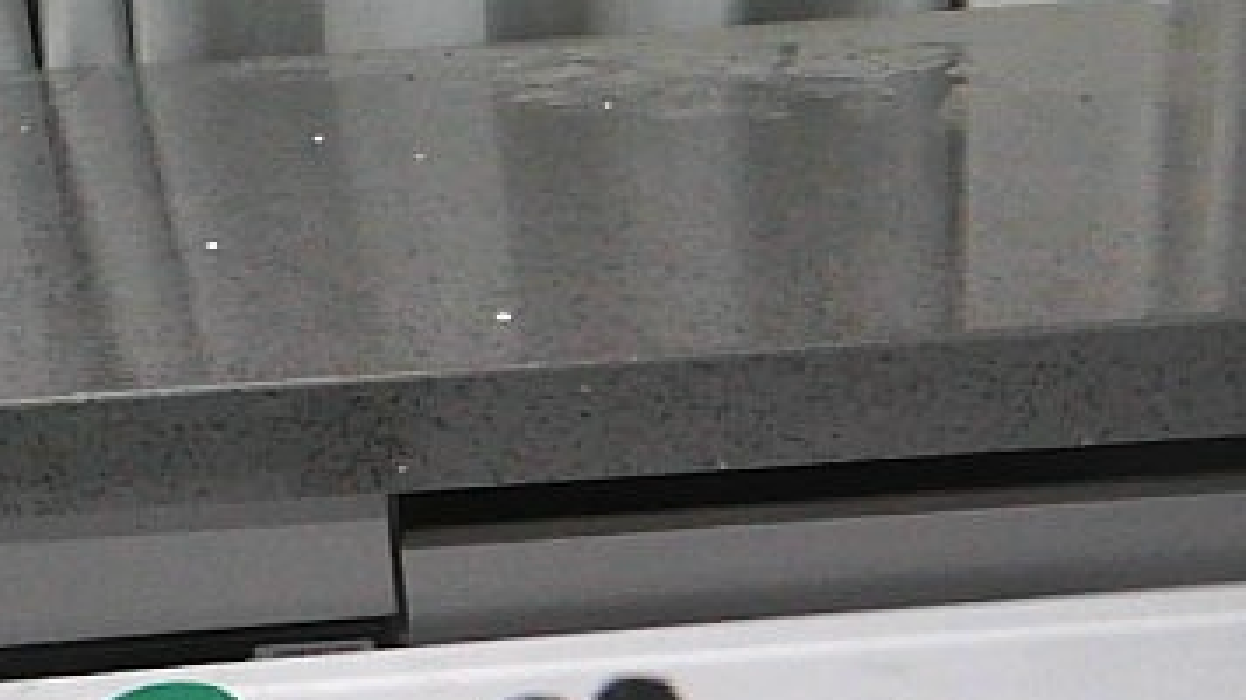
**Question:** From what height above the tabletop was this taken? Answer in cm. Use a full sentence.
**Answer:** The camera is 28.2 cm above the tabletop.

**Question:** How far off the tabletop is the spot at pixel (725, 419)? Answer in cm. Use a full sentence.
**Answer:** The spot at pixel (725, 419) is 7.6 cm above the tabletop.

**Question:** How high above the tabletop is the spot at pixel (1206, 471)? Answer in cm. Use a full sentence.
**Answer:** Measured up from the tabletop, the spot at pixel (1206, 471) is at 3.3 cm.

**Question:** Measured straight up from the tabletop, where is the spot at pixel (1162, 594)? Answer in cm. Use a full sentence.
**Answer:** Measured up from the tabletop, the spot at pixel (1162, 594) is at 0.0 cm.

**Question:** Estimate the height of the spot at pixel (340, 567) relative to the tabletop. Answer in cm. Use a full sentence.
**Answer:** Measured up from the tabletop, the spot at pixel (340, 567) is at 2.5 cm.

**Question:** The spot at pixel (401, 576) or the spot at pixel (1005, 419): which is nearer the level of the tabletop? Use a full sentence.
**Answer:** Of the spot at pixel (401, 576) and the spot at pixel (1005, 419), the spot at pixel (401, 576) is lower.

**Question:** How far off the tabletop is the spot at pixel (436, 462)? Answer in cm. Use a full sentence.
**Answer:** Relative to the tabletop, the height of the spot at pixel (436, 462) is 6.8 cm.

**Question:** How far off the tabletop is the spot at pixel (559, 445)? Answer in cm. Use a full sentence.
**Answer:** The spot at pixel (559, 445) is 7.1 cm above the tabletop.

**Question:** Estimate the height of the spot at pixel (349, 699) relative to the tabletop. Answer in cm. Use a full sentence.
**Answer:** Measured up from the tabletop, the spot at pixel (349, 699) is at 0.0 cm.

